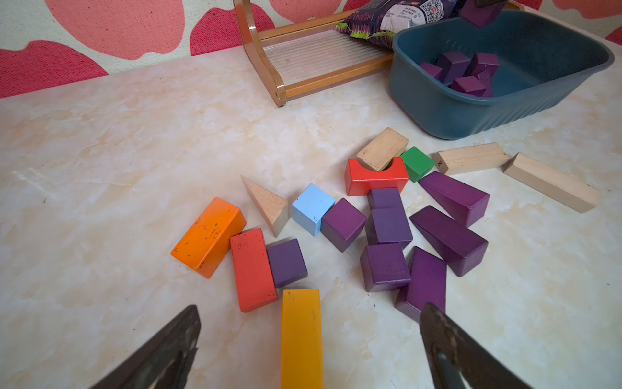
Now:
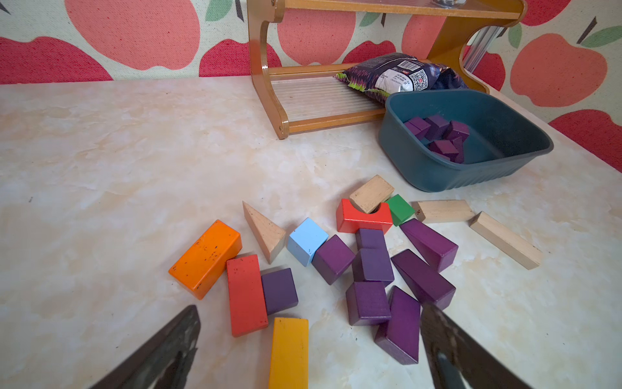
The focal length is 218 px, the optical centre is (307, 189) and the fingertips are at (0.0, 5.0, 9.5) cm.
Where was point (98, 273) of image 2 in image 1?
[110, 262]
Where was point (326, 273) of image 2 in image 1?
[336, 240]
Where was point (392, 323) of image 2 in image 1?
[413, 286]
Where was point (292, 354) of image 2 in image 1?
[303, 326]
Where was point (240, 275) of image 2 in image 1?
[245, 250]
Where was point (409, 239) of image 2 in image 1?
[430, 194]
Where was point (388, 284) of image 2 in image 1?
[406, 244]
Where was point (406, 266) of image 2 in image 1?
[427, 224]
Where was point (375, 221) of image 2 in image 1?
[388, 178]
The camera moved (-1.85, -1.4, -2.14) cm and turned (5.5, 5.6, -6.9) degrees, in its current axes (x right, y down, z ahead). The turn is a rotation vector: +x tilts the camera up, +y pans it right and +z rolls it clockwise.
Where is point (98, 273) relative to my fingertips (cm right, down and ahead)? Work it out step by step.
Match in image 1: (110, 262)
Lens distortion: small
Corrected for the turn = (110, 262) rotated by (-5.5, -5.6, 6.9) degrees = (49, 266)
Parallax in x = 49 − 98 = -49 px
Pixels from centre = 49 − 307 = -258 px
Depth = (focal length × move right − pixels from centre × move ahead) / parallax = (218 × (-1.85) − (-258) × (-2.14)) / (-49) = (-403.3 − 552.12) / (-49) = -955.42 / (-49) = 19.5 cm
Right of the camera ≈ -18.7 cm
Down from the camera ≈ 7.1 cm
Offset = (right, down, depth) − fingertips = (-18.7, 7.1, 19.5) − (0.0, 5.0, 9.5) = (-18.7, 2.1, 10.0) cm
Is that point where the fingertips would close? no
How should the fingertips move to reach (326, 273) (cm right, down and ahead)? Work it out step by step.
Match in image 1: (336, 240)
Lens distortion: small
Corrected for the turn = (336, 240) rotated by (-5.5, -5.6, 6.9) degrees = (307, 264)
Parallax in x = 307 − 326 = -19 px
Pixels from centre = 307 − 307 = 0 px
Depth = (focal length × move right − pixels from centre × move ahead) / parallax = (218 × (-1.85) − 0 × (-2.14)) / (-19) = (-403.3 − 0) / (-19) = -403.3 / (-19) = 21.2 cm
Right of the camera ≈ 1.9 cm
Down from the camera ≈ 7.6 cm
Offset = (right, down, depth) − fingertips = (1.9, 7.6, 21.2) − (0.0, 5.0, 9.5) = (1.9, 2.6, 11.7) cm
Is that point where the fingertips would close? no
